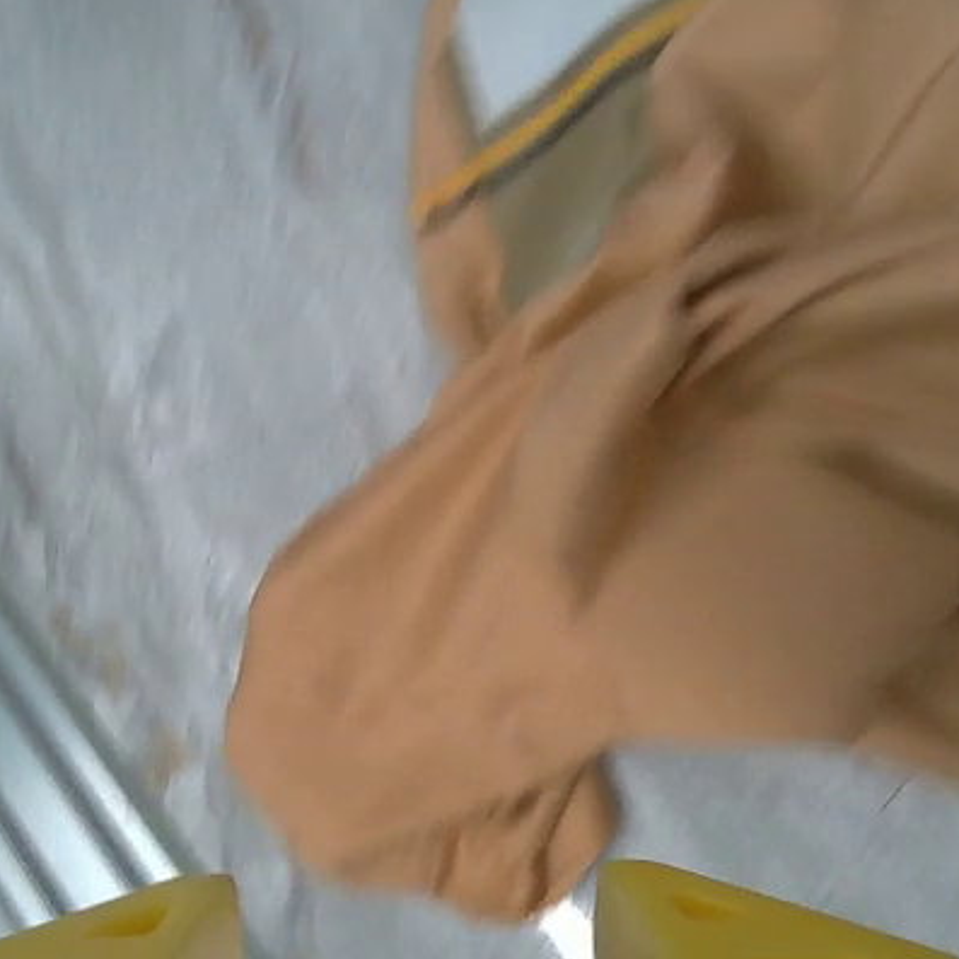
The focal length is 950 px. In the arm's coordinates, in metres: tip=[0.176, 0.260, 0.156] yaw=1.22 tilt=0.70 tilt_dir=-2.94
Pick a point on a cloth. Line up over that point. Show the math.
Cloth: pixel (808, 462)
Going straight down, the gripper lands at: (659, 775)
Gap right in the image ≈ 0.037 m
Gap up in the image ≈ 0.062 m
Image right, in the arm's axes = (cos(yaw), sin(yaw)) = (cos(1.22), sin(1.22)) = (0.344, 0.939)
Image up, in the arm's axes = (-sin(yaw), cos(yaw)) = (-0.939, 0.344)
Move = gap right × image right + gap up × image up = 0.037 × (0.344, 0.939) + 0.062 × (-0.939, 0.344) = (-0.045, 0.056) m
New position = tip + move = (0.176, 0.260) + (-0.045, 0.056) = (0.131, 0.316) m
Distance to move = √((-0.045)² + 0.056²) = 0.072 m
Lined up to begin with (within 0.02 m)? 0.072 ≥ 0.02, so no
